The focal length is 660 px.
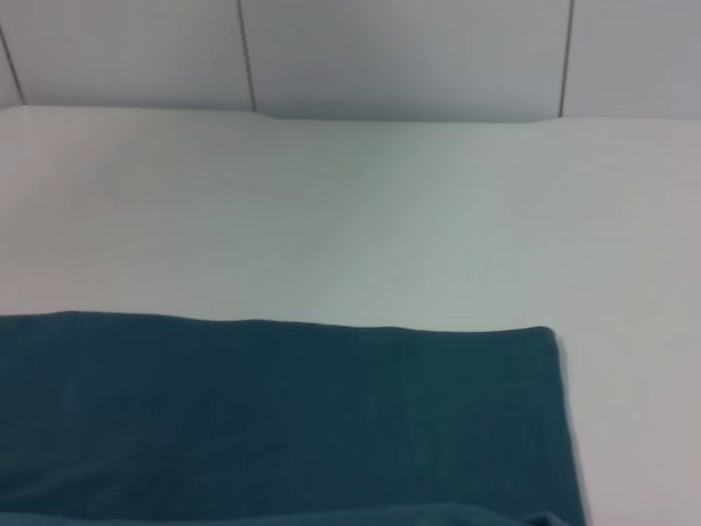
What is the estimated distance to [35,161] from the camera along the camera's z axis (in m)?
0.775

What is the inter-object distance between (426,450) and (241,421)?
11.1cm

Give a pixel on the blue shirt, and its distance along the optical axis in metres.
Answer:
[273, 416], 0.395 metres

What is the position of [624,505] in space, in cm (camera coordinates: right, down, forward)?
(13.0, 11.7, 32.5)

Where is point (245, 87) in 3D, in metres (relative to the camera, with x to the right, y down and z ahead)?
(-0.137, -0.218, 0.816)

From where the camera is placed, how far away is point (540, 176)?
64.0 cm

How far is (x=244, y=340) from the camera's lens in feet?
1.510

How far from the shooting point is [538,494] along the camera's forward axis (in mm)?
335

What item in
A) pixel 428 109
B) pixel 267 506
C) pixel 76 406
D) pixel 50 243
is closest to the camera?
pixel 267 506

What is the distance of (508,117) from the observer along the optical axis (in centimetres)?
76.2

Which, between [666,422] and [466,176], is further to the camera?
[466,176]

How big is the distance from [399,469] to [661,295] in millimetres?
237

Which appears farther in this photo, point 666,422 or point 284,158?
point 284,158

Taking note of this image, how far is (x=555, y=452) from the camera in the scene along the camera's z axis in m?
0.357

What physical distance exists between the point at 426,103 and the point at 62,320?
18.38 inches

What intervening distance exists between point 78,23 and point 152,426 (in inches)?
24.84

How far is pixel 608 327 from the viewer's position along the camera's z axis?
1.451 feet

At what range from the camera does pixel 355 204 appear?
62.4cm

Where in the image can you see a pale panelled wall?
(395,54)
